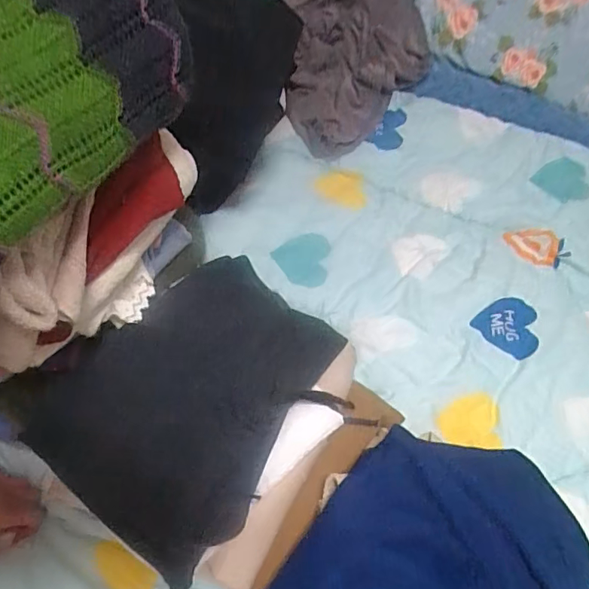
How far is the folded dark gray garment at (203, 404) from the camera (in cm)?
50.2
